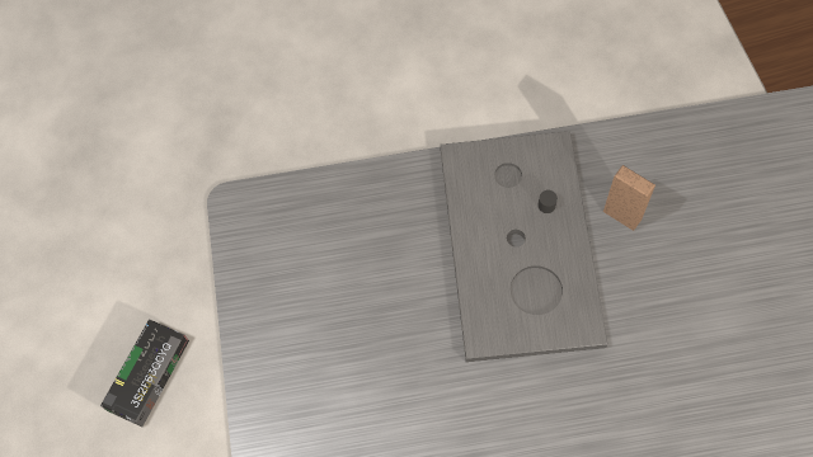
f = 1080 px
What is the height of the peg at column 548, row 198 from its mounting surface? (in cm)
1.2
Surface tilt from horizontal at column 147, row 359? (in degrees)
0
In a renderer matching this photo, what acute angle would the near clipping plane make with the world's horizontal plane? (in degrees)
23
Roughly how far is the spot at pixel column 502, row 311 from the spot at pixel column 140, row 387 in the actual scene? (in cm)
23.6
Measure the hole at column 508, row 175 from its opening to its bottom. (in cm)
0.4
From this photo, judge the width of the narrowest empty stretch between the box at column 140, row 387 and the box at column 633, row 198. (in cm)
29.0
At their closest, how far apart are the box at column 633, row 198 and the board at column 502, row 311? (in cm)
1.4
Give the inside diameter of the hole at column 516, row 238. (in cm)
1.3
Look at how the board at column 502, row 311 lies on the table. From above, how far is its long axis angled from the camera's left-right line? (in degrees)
85
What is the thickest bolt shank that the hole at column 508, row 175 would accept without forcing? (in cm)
1.9
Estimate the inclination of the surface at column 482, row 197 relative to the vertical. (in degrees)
90
